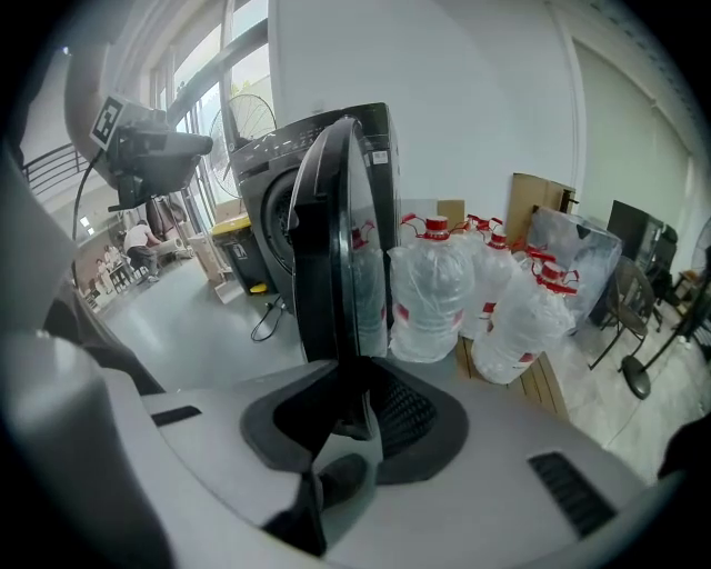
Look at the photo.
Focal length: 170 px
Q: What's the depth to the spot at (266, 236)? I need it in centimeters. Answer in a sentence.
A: From the lens, the spot at (266, 236) is about 68.3 cm away.
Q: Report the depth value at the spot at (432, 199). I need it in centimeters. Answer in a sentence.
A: The depth of the spot at (432, 199) is 111.3 cm.
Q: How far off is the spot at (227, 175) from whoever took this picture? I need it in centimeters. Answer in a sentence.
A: Measured from the camera, the spot at (227, 175) is 109.5 cm away.
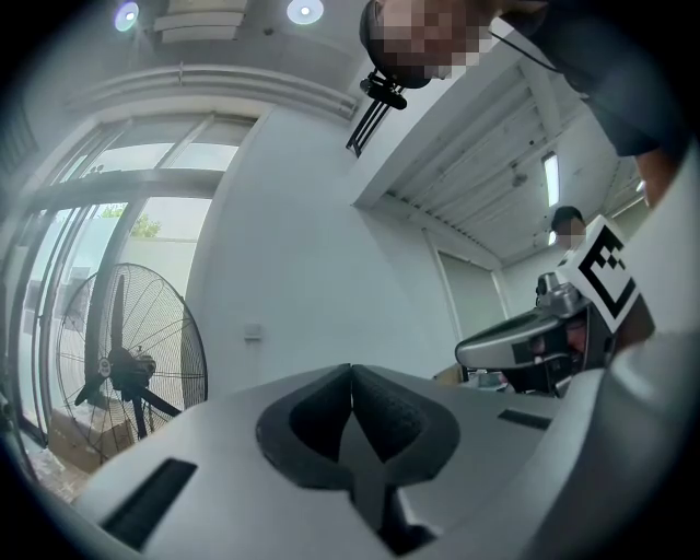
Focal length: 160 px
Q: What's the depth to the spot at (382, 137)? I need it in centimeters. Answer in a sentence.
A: From the lens, the spot at (382, 137) is about 120.1 cm away.
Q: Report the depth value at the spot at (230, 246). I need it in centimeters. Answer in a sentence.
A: The depth of the spot at (230, 246) is 90.1 cm.
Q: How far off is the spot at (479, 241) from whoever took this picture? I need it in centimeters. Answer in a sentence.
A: Measured from the camera, the spot at (479, 241) is 301.3 cm away.
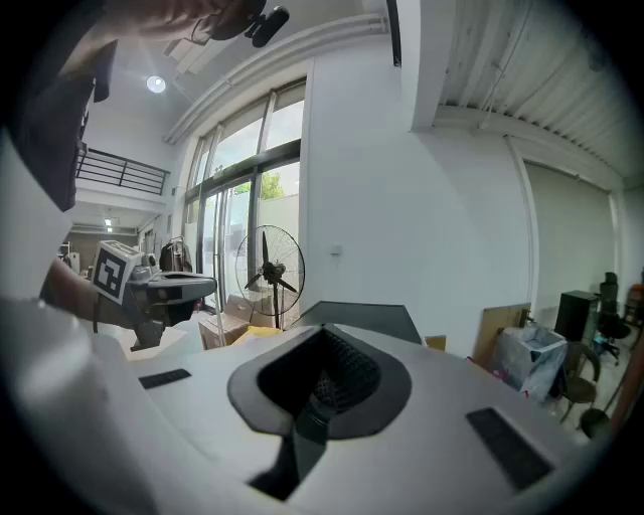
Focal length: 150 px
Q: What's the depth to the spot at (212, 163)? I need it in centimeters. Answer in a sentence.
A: From the lens, the spot at (212, 163) is about 278.3 cm away.
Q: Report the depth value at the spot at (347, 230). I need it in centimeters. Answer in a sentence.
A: The depth of the spot at (347, 230) is 140.0 cm.
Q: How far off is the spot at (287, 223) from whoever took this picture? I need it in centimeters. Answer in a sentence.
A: Measured from the camera, the spot at (287, 223) is 202.0 cm away.
